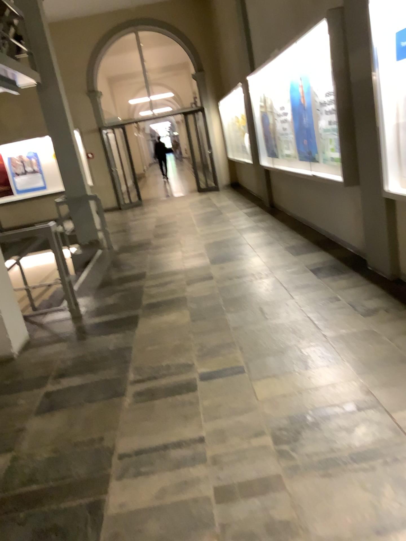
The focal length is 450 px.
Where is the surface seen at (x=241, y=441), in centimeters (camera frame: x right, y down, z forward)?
(18, 83, 216)

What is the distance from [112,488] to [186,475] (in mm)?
337

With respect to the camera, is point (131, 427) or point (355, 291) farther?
point (355, 291)

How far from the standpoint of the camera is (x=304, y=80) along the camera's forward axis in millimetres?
4805

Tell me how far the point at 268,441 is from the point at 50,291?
3410 mm

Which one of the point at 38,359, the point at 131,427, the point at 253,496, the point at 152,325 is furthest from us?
the point at 152,325

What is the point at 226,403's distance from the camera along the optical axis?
2.50 metres

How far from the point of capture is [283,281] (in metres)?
4.27

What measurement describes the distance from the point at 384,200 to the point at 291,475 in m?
2.39

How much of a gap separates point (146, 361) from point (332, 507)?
174 centimetres

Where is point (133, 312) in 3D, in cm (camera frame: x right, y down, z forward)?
(-66, 41, 423)

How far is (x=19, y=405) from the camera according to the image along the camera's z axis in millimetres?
2922

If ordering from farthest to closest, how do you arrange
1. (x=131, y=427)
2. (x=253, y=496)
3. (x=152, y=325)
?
(x=152, y=325) > (x=131, y=427) > (x=253, y=496)

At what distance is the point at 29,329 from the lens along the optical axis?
13.8 ft

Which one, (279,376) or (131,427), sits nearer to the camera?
(131,427)

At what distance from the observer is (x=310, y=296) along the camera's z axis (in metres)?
3.80

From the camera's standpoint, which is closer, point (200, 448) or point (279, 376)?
point (200, 448)

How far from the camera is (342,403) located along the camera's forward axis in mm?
2312

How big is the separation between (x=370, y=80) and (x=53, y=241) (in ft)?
10.5

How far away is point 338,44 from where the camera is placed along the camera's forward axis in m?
3.81

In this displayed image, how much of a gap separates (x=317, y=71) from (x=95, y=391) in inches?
144

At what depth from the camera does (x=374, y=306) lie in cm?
337

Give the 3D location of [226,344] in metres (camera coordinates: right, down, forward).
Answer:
(0.16, 0.54, 3.22)
